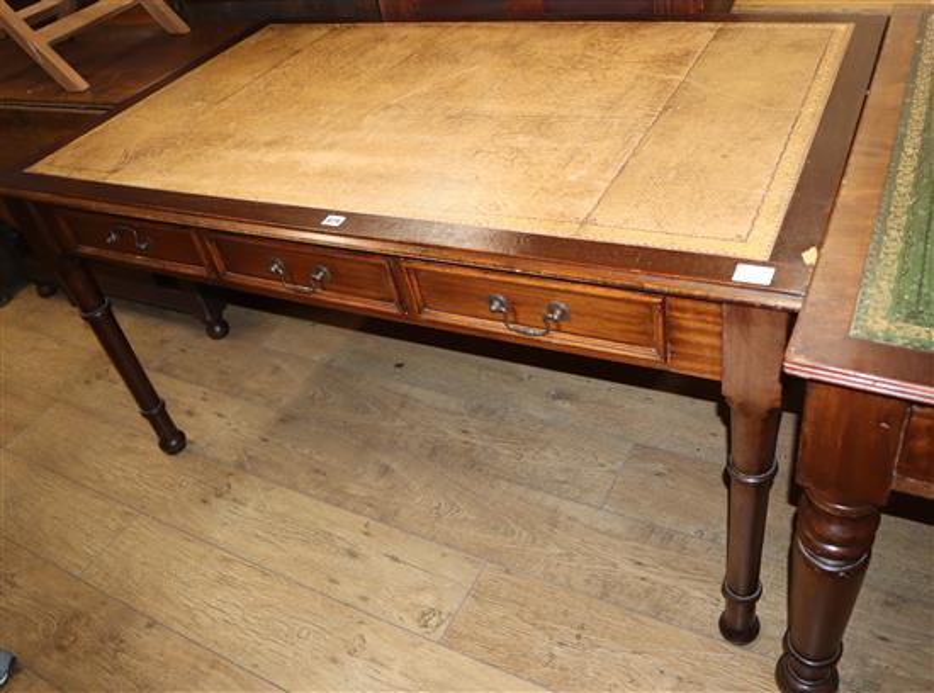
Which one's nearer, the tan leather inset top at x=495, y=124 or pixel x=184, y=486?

the tan leather inset top at x=495, y=124

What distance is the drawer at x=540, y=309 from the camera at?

1.86 m

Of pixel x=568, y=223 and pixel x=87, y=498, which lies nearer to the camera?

pixel x=568, y=223

